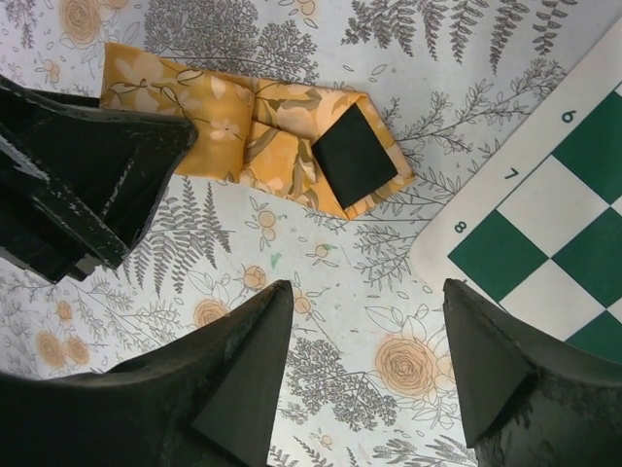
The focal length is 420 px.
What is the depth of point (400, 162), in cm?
22.8
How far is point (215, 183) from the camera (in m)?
0.281
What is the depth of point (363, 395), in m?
0.277
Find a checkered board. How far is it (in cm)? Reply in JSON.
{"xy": [606, 229], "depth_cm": 20.0}
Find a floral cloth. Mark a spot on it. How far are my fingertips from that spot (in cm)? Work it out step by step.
Where the fingertips would meet: at (367, 290), depth ≈ 14.9 cm
Floral cloth: at (260, 125), depth ≈ 24.7 cm
Ahead = object depth − fingertip depth = 24.7 − 14.9 = 9.8 cm
Right of the fingertips ≈ -6.3 cm
Down from the fingertips ≈ -8.4 cm
Straight-line distance = √(ahead² + right² + down²) = √(9.8² + (-6.3)² + (-8.4)²) = 14.4 cm
